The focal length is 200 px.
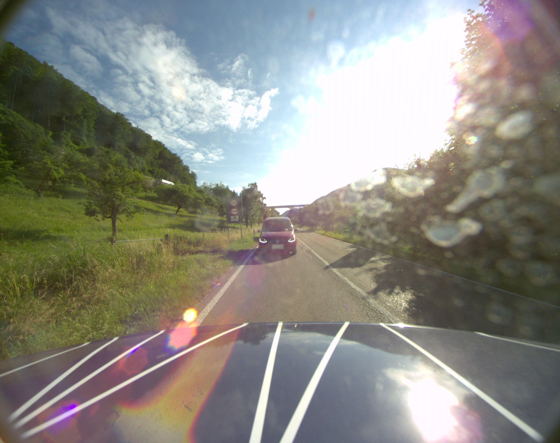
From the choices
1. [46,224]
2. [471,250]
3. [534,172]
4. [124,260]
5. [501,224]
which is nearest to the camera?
[534,172]

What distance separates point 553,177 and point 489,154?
3.75 ft

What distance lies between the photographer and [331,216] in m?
36.9

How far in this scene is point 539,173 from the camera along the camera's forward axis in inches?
168

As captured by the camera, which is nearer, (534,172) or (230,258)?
(534,172)

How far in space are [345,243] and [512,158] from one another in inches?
388

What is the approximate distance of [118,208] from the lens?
13206 mm

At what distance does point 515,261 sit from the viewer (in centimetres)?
681

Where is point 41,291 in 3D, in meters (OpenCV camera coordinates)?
(-4.62, 1.31, 3.79)

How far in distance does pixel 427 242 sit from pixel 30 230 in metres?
20.5

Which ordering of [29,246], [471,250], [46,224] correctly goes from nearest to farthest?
[471,250]
[29,246]
[46,224]

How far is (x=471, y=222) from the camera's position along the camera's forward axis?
621 centimetres

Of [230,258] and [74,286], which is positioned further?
[230,258]

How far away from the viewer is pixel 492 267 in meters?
6.82

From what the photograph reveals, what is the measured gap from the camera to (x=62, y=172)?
2070cm

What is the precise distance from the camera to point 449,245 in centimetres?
743

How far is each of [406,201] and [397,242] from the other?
11.0 ft

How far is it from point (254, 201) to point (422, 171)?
1206 inches

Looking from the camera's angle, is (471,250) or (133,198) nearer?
(471,250)

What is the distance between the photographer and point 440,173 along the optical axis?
6880 mm

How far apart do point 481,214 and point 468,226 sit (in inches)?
28.2

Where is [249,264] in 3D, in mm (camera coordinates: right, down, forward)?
(-1267, 1621, 7796)

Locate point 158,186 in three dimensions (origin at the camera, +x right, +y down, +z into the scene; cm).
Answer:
(-2219, -665, 3551)
